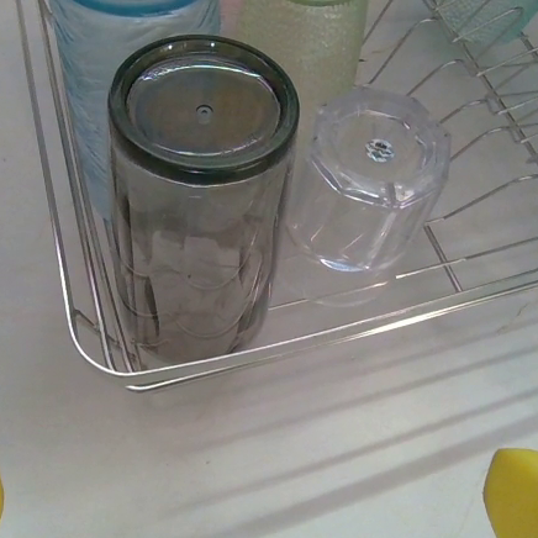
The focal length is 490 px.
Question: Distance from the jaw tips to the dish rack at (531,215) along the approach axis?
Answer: ~0.274 m

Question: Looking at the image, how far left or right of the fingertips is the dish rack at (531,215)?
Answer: 0.213 m to the right

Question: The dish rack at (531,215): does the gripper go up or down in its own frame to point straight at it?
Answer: down

